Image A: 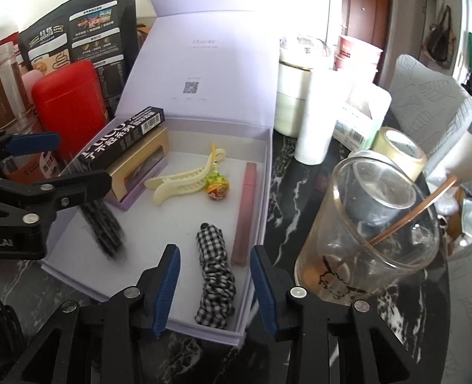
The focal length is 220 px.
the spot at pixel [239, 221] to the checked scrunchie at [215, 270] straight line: 69 millimeters
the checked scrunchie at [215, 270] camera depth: 160 millimeters
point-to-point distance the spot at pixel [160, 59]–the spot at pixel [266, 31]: 165 millimeters
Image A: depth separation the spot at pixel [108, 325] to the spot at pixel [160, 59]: 219 millimeters
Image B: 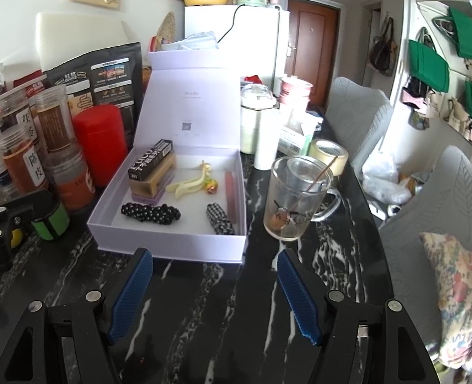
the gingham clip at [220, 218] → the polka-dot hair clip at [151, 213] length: 110 millimeters
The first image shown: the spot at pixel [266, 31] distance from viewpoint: 265 millimeters
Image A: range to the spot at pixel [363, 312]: 65 millimeters
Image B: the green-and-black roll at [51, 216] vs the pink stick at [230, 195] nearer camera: the green-and-black roll
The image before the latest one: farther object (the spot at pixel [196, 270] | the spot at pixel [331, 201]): the spot at pixel [196, 270]
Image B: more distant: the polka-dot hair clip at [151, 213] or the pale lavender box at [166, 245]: the polka-dot hair clip
